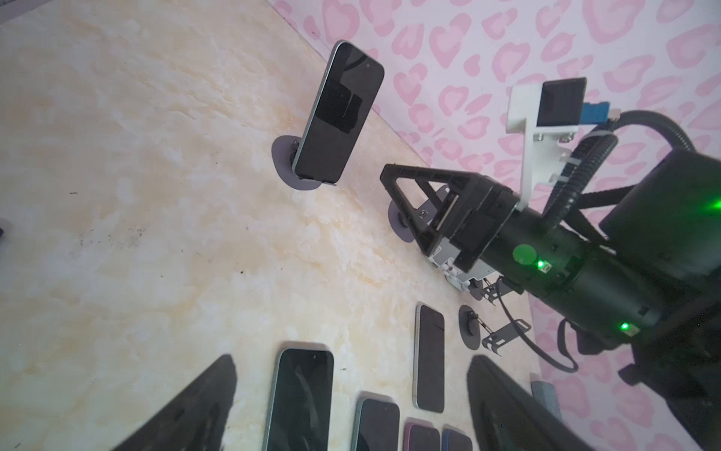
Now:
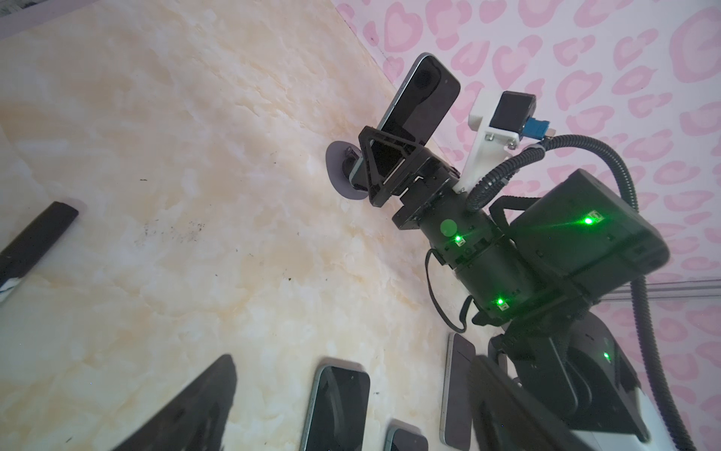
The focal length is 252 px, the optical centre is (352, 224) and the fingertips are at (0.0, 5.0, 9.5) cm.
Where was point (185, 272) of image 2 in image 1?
[127, 276]
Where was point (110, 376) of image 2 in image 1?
[56, 382]
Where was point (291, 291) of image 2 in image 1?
[244, 283]
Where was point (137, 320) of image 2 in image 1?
[79, 326]
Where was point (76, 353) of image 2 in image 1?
[16, 364]
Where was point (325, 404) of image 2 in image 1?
[287, 385]
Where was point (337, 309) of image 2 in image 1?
[295, 295]
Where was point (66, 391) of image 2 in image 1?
[11, 401]
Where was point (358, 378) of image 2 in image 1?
[325, 357]
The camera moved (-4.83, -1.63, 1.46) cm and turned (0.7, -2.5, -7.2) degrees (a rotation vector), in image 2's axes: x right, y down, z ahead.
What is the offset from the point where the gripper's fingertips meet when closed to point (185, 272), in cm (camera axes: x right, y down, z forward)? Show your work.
In image 1: (127, 276)
Lens distortion: small
Without the rotation = (127, 276) rotated by (-0.7, 2.5, 7.2) degrees = (141, 250)
Shift in x = 141 - 185 = -44 px
Pixels from centre = 141 - 352 = -211 px
Depth = (focal length × move right - pixels from centre × move ahead) / shift = (252 × (-4.83) - (-211) × 1.46) / (-44) = (-1217.16 - (-308.06)) / (-44) = -909.1 / (-44) = 20.7 cm
Right of the camera ≈ -13.7 cm
Down from the camera ≈ 3.7 cm
Offset = (right, down, depth) - fingertips = (-13.7, 3.7, 20.7) - (0.0, 5.0, 9.5) = (-13.7, -1.3, 11.2) cm
Between the fingers? no
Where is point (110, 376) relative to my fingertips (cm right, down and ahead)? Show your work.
In image 1: (56, 382)
Lens distortion: small
Without the rotation = (56, 382) rotated by (-0.7, 2.5, 7.2) degrees = (63, 342)
Shift in x = 63 - 110 = -47 px
Pixels from centre = 63 - 352 = -289 px
Depth = (focal length × move right - pixels from centre × move ahead) / shift = (252 × (-4.83) - (-289) × 1.46) / (-47) = (-1217.16 - (-421.94)) / (-47) = -795.22 / (-47) = 16.9 cm
Right of the camera ≈ -16.2 cm
Down from the camera ≈ 9.5 cm
Offset = (right, down, depth) - fingertips = (-16.2, 9.5, 16.9) - (0.0, 5.0, 9.5) = (-16.2, 4.5, 7.4) cm
Between the fingers? no
